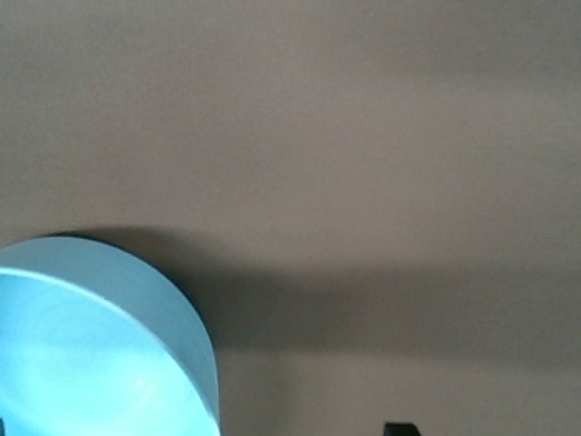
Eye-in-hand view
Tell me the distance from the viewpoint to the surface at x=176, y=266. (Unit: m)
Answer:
0.216 m
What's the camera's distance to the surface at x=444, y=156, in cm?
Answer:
19.2 cm
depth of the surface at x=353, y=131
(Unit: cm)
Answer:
19.2 cm
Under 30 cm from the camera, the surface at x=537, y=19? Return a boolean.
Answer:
true
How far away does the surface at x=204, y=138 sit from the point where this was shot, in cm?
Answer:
19.7 cm
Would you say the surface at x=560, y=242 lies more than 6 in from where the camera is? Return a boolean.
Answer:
true
